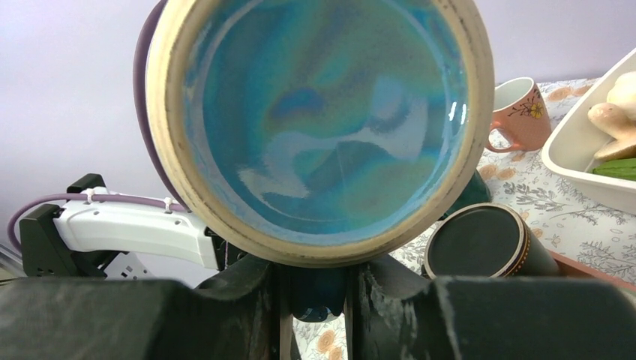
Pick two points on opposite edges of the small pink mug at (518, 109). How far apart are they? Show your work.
Physical size ≈ 11.6 cm
Endpoints: (518, 78), (518, 150)
Apparent size = 150 - 78 = 72 px
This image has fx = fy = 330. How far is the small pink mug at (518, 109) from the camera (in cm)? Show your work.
Distance from the camera = focal length × physical size / apparent size = 330 × 11.6 / 72 = 53.2 cm
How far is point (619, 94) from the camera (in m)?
0.394
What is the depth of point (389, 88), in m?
0.076
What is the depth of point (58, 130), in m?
0.655
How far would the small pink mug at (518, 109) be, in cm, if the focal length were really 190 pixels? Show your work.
Distance from the camera = focal length × physical size / apparent size = 190 × 11.6 / 72 = 30.6 cm
